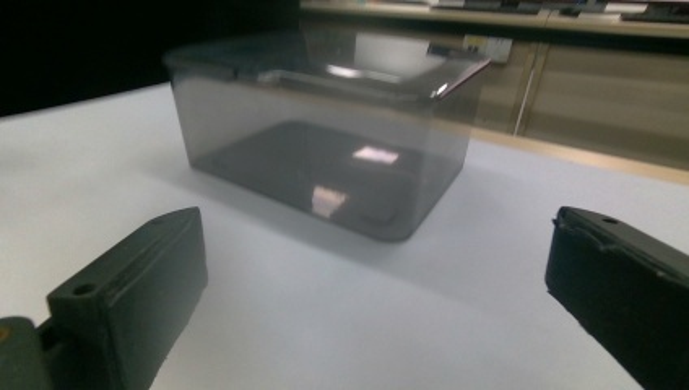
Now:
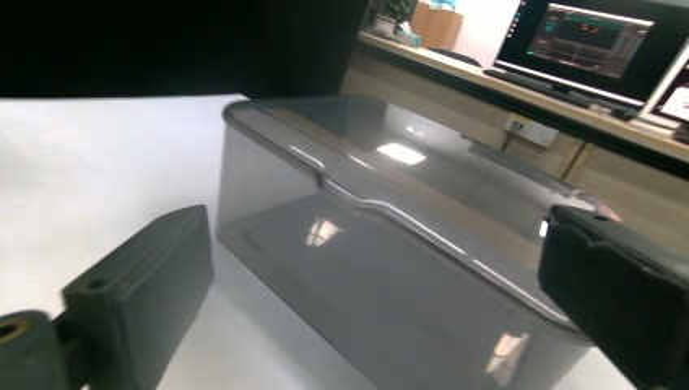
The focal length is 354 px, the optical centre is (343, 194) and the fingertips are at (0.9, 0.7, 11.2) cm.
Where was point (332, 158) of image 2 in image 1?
[246, 59]
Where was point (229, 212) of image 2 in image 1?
[194, 142]
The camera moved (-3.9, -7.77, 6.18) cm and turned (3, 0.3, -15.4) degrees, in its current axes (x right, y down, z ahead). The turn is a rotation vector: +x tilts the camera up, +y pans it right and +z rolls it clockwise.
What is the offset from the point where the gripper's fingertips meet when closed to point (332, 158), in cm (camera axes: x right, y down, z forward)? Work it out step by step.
Match in image 1: (246, 59)
Lens distortion: small
Corrected for the turn = (246, 59) rotated by (-3, -0.3, 15.4) degrees = (282, 59)
Shift in y = 59 - 158 = -99 px
Pixels from centre = 59 - 194 = -135 px
Depth = (focal length × move down - pixels from centre × move ahead) / shift = (354 × (-7.77) - (-135) × 6.18) / (-99) = (-2750.58 - (-834.3)) / (-99) = -1916.28 / (-99) = 19.4 cm
Right of the camera = (x - centre x) × depth / focal length = (332 - 343) × 19.4 / 354 = -0.6 cm
Down from the camera = (y - centre y) × depth / focal length = (158 - 194) × 19.4 / 354 = -2.0 cm
Offset = (right, down, depth) - fingertips = (-0.6, -2.0, 19.4) - (0.9, 0.7, 11.2) = (-1.5, -2.7, 8.2) cm
Would the fingertips close on that exact spot? no
